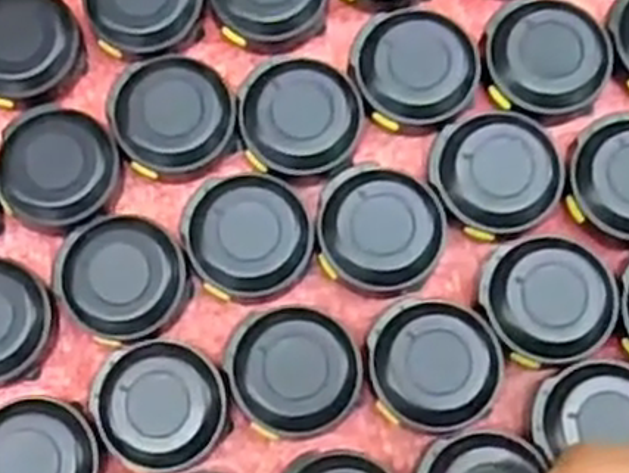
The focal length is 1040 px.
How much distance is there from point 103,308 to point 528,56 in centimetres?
11.6

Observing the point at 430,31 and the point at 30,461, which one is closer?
the point at 30,461

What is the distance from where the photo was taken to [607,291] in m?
0.239

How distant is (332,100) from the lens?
247 millimetres

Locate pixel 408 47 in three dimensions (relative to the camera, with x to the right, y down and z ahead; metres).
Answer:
(0.022, -0.045, 0.250)

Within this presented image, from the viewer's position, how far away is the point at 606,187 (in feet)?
0.796

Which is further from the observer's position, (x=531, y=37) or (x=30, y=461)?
(x=531, y=37)

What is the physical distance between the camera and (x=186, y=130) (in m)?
0.245

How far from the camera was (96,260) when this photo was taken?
0.234 meters

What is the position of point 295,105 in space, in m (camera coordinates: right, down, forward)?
(-0.005, -0.031, 0.246)

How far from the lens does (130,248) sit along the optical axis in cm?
23.5

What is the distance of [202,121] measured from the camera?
0.246 m

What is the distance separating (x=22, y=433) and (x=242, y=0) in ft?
0.374

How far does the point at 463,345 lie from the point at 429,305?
1.2 cm

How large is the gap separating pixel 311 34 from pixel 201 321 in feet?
0.252

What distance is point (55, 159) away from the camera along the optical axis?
24.2cm

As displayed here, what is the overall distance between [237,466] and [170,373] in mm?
27

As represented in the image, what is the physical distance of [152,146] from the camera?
24.5 cm

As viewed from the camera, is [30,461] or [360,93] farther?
[360,93]

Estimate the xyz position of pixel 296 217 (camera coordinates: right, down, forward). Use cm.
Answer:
(-0.4, -0.4, 24.0)

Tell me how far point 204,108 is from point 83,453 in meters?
0.084
